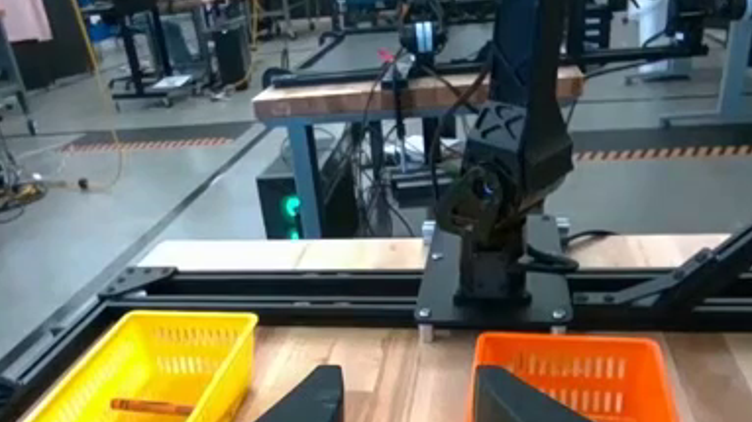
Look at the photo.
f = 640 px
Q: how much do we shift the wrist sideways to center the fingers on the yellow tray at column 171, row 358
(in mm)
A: 162 mm left
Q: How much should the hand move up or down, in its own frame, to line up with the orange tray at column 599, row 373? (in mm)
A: 140 mm down
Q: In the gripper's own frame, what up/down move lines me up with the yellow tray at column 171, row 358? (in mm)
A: 175 mm down
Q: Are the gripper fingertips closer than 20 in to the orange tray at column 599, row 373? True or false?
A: true
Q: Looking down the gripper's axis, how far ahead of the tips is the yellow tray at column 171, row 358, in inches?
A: 14.5 in
